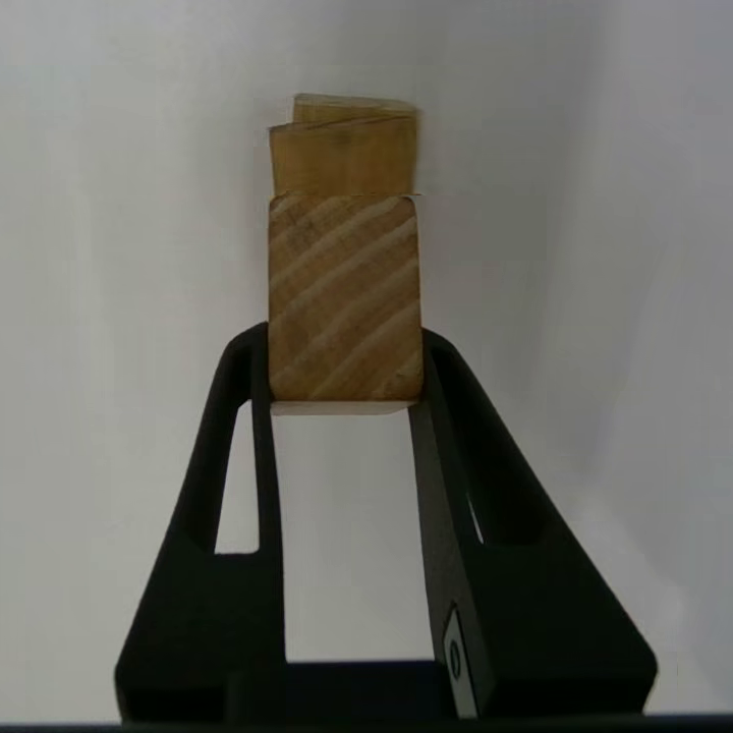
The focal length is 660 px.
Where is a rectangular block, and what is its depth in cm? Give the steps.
Position in the image: (333, 332)
Endpoints: (269, 298), (418, 298)
Apparent size = 418 - 269 = 149 px
Physical size ≈ 2.5 cm
Depth = focal length × physical size / apparent size = 660 × 2.5 / 149 = 11.1 cm
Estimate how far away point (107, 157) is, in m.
0.181
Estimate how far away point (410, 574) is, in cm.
24.5
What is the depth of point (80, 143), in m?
0.179
